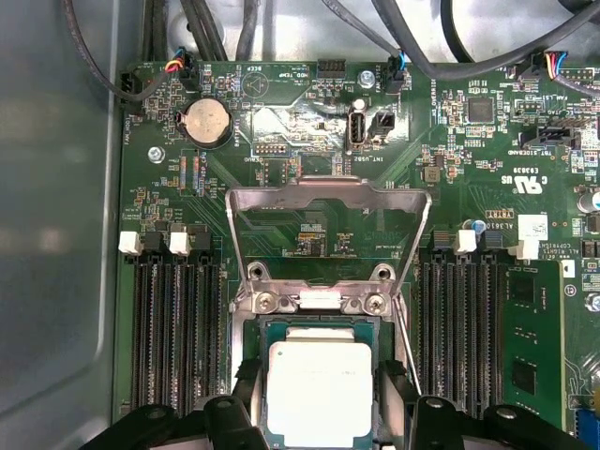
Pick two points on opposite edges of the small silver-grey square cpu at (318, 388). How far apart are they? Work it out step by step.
Physical size ≈ 4.2 cm
Endpoints: (267, 388), (371, 388)
Apparent size = 371 − 267 = 104 px
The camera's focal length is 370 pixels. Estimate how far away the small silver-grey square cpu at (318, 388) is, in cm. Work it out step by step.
Depth = focal length × physical size / apparent size = 370 × 4.2 / 104 = 14.9 cm
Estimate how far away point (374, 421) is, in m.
0.155
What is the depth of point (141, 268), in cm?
16.0
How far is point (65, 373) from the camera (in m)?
0.134
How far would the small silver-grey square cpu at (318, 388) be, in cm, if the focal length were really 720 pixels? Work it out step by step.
Depth = focal length × physical size / apparent size = 720 × 4.2 / 104 = 29.1 cm
